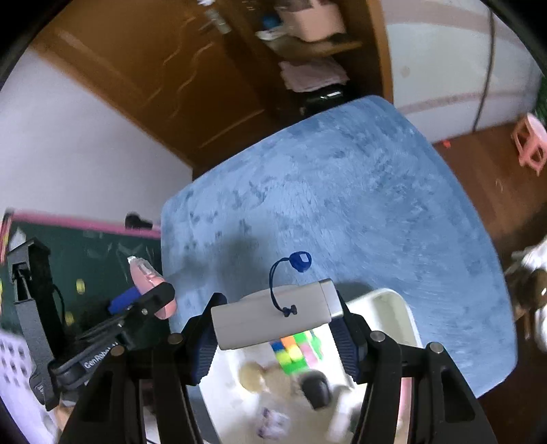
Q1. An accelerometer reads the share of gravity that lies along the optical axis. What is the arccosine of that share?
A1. 32 degrees

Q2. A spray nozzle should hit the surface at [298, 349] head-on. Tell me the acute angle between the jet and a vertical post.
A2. 1 degree

